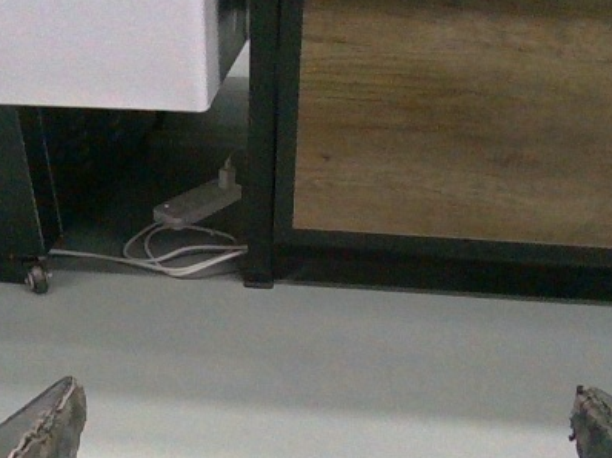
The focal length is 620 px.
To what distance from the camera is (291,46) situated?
91.4cm

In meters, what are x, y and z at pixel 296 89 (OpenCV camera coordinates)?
(-0.016, -0.209, 0.946)

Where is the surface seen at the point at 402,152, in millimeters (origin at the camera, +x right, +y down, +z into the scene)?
(150, -118, 986)

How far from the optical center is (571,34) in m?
0.880

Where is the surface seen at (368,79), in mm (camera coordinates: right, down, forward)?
(92, -222, 940)

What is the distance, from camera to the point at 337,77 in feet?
3.082

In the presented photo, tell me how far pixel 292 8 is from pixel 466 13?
0.801ft

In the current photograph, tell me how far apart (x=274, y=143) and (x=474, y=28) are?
33.1 cm

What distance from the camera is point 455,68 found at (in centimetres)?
92.6

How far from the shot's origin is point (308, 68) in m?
0.936

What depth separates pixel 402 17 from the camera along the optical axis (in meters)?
0.900

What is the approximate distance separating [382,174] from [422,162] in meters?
0.065

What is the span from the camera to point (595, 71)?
899 mm

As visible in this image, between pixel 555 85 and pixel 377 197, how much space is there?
1.003 feet

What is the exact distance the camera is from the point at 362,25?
90.7 centimetres

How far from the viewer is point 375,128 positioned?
0.972 meters

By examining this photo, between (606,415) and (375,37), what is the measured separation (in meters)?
0.877
